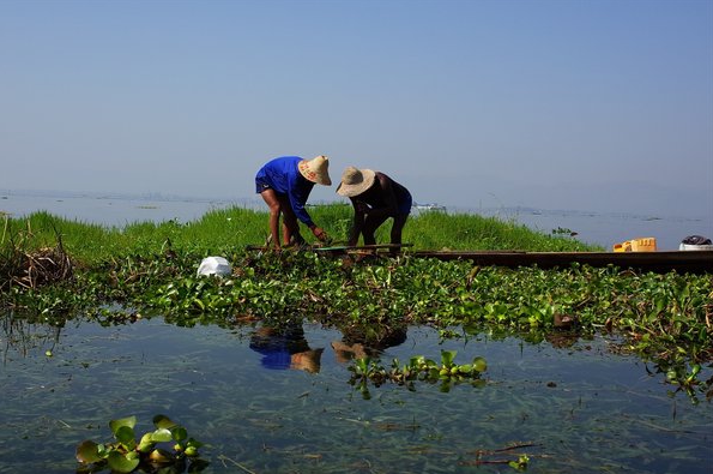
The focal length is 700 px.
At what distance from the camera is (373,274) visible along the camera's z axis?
8.07m

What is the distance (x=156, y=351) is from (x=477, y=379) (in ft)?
8.28

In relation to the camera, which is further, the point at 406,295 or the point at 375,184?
the point at 375,184

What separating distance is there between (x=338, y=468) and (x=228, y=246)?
6759 millimetres

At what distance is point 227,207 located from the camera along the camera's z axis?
14903 mm

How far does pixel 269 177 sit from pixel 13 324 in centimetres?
420

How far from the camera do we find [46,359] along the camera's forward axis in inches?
206

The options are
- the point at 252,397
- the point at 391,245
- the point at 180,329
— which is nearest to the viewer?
the point at 252,397

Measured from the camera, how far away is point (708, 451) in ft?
11.9

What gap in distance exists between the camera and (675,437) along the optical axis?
380cm

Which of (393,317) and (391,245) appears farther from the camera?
(391,245)

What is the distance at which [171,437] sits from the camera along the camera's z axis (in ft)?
11.1

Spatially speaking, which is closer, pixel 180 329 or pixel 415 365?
pixel 415 365

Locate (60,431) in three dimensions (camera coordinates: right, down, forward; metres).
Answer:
(-1.57, 1.03, 3.73)

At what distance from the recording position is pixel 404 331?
652cm

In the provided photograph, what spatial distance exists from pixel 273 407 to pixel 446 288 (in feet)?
12.5

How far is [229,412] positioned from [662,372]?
310cm

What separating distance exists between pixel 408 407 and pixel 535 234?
11.7 meters

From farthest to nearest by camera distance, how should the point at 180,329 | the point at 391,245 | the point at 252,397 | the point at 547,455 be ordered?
the point at 391,245, the point at 180,329, the point at 252,397, the point at 547,455

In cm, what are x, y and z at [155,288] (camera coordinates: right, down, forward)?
(-224, 57, 782)

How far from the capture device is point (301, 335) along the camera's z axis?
6.26 meters

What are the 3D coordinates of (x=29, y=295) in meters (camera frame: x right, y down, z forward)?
(-3.37, 0.60, 7.25)

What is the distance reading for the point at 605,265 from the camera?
9800 millimetres
